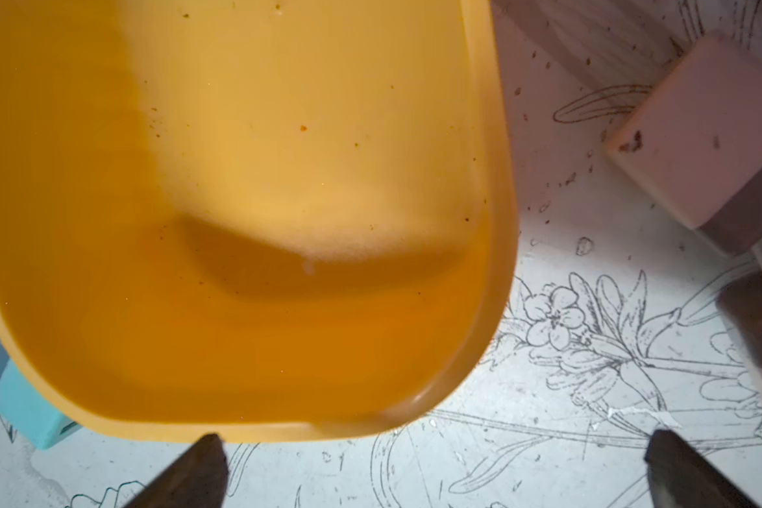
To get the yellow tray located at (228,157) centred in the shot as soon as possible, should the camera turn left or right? left
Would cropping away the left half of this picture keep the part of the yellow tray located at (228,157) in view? no
